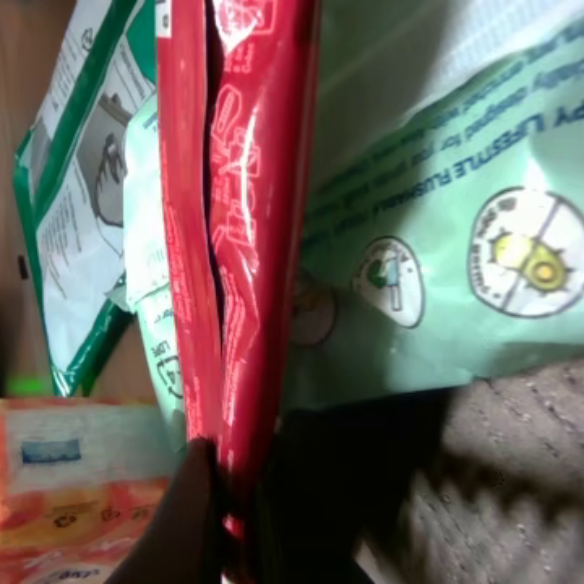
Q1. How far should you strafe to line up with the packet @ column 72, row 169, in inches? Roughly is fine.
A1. Probably 2 in to the left.

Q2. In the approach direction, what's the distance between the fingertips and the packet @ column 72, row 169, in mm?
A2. Approx. 116 mm.

